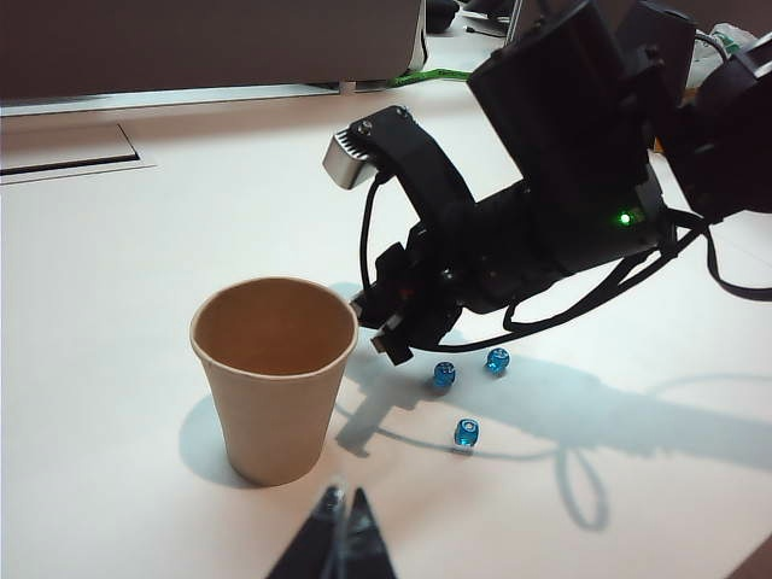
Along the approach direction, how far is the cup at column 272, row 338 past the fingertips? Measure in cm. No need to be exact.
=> 19 cm along the approach axis.
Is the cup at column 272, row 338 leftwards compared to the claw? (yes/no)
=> Yes.
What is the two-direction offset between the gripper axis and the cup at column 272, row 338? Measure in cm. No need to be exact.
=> It's 6 cm to the left and 9 cm down.
